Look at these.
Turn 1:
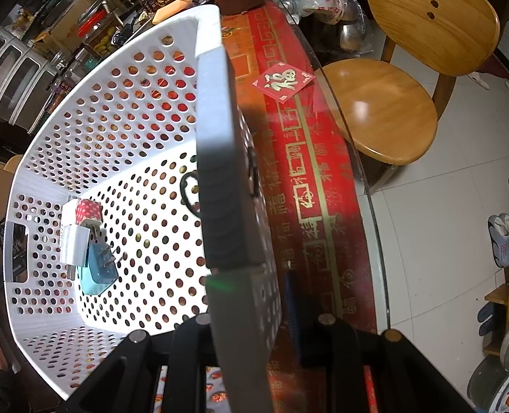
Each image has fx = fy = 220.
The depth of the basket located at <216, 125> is 5.3 cm.
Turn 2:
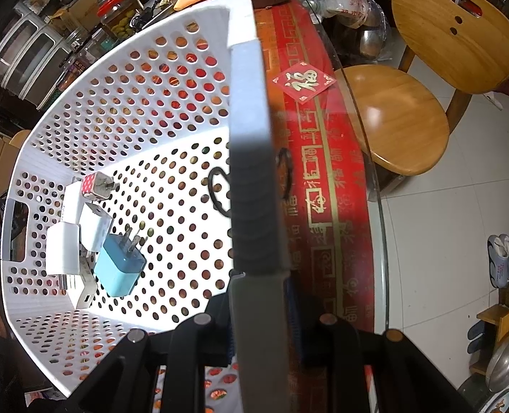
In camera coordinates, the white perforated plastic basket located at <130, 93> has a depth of 14.5 cm.
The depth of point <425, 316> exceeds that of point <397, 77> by 11.7 cm.
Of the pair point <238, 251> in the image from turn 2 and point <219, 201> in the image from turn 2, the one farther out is point <219, 201> in the image from turn 2.
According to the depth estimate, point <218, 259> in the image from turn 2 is 16.7 cm from the camera.
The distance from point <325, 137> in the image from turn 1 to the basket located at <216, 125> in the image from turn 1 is 15.6 cm.
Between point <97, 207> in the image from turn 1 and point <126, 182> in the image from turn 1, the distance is 5.2 cm.
